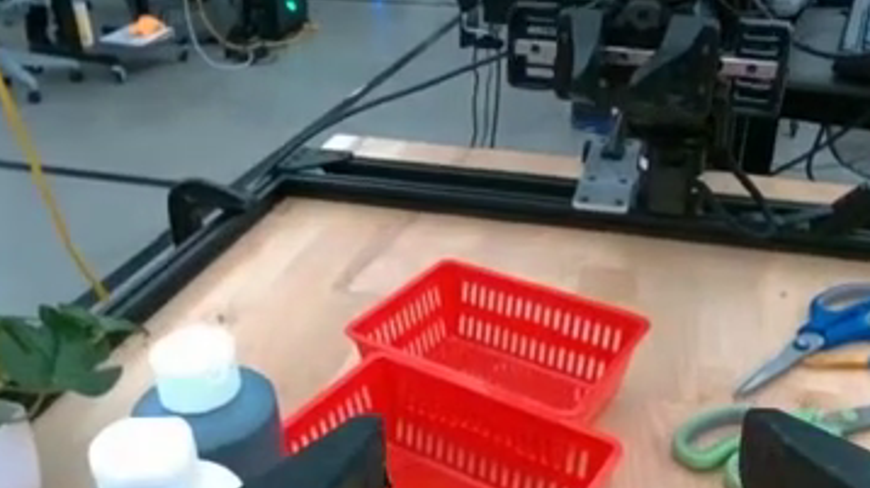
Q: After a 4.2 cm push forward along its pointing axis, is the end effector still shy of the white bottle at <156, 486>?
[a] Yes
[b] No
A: a
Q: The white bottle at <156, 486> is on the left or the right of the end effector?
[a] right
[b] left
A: b
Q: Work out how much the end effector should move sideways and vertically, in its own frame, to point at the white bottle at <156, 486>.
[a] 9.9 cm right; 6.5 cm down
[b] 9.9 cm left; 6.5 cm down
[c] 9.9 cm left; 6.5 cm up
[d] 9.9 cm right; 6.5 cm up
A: b
